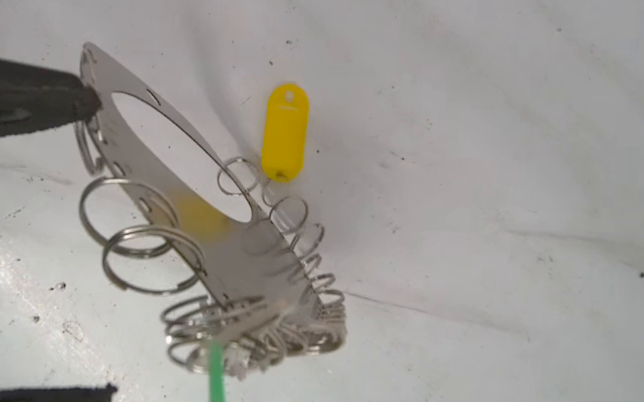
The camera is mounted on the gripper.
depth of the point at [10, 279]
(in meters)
About 0.258 meters.
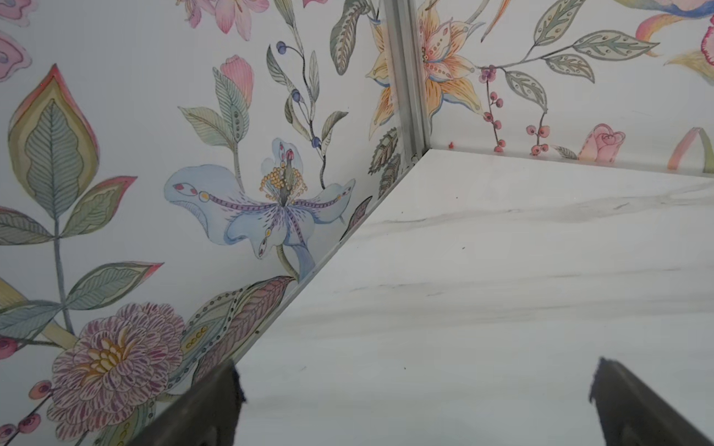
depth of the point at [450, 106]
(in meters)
About 0.557 meters.
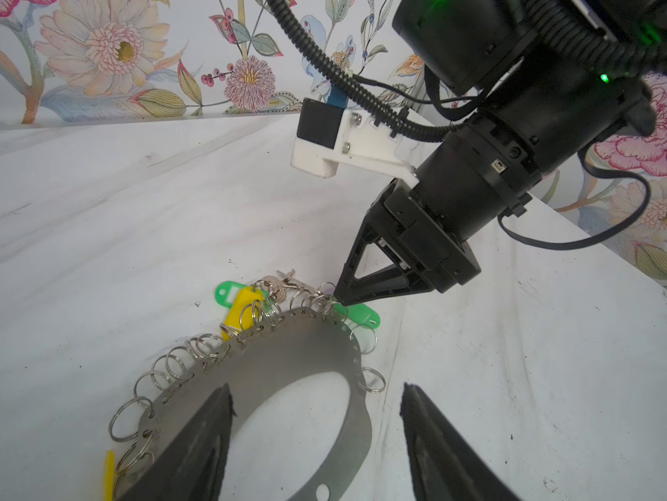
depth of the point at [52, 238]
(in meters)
About 0.224 meters.
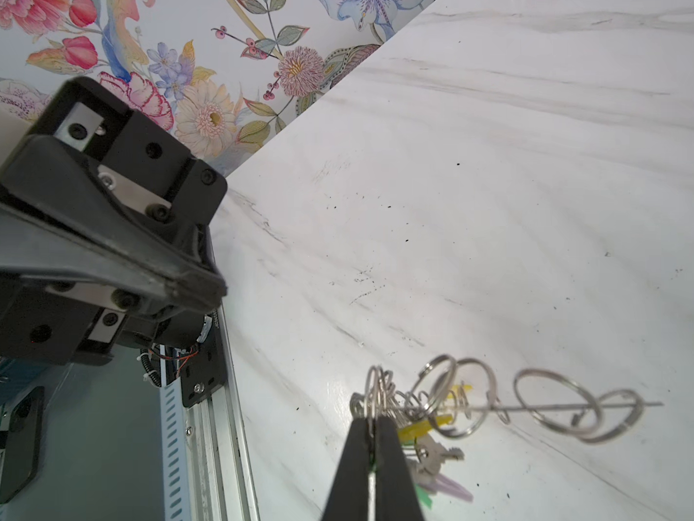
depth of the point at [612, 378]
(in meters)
About 0.250 meters.
